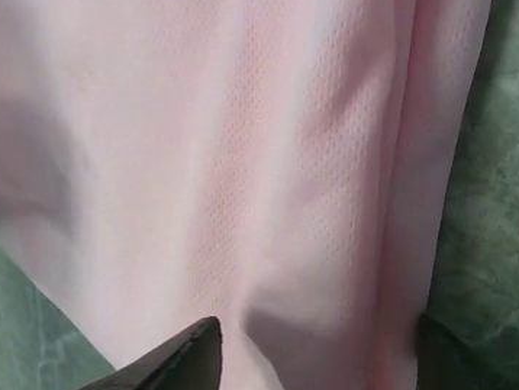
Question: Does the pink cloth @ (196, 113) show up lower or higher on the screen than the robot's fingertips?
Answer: Higher.

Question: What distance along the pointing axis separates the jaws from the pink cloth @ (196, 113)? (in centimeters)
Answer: About 4.6cm.

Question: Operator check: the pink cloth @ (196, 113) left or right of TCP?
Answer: Left.

